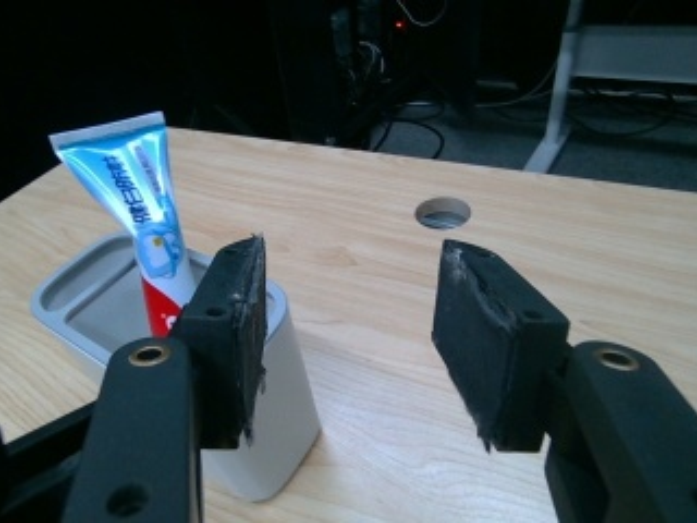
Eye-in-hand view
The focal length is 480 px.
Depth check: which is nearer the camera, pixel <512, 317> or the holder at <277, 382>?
pixel <512, 317>

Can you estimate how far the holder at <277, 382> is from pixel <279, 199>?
about 11.7 inches

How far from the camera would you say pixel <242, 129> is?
about 67.5 inches

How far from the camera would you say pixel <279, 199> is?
about 19.4 inches

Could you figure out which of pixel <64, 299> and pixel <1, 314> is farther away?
pixel <1, 314>

